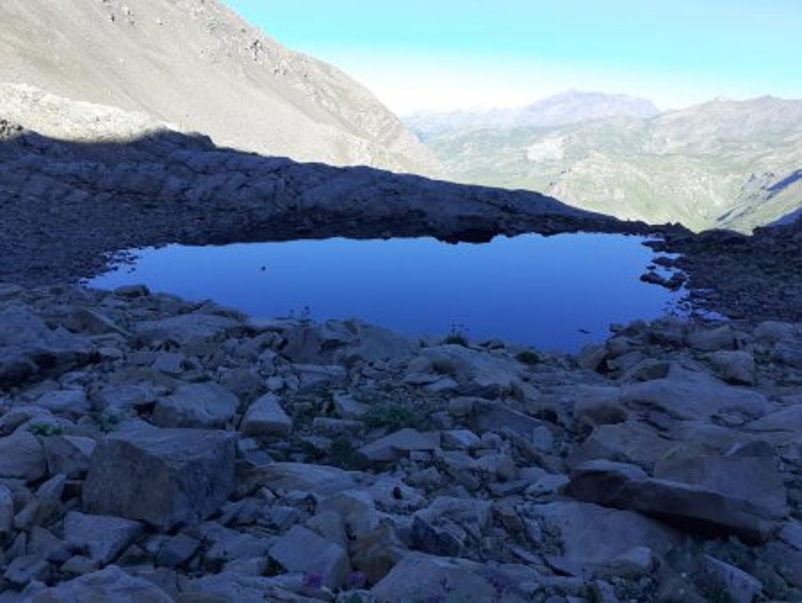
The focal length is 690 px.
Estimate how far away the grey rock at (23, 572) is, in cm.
582.0
